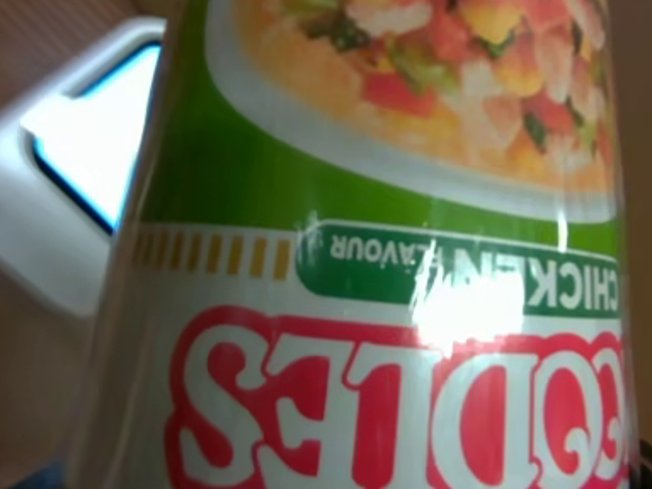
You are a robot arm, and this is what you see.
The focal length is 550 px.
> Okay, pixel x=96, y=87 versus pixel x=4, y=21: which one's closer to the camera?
pixel x=96, y=87
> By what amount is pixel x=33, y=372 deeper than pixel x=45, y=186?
roughly 0.039 m
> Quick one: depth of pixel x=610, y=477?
roughly 0.064 m
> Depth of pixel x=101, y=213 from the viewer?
roughly 0.249 m
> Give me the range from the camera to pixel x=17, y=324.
roughly 0.280 m
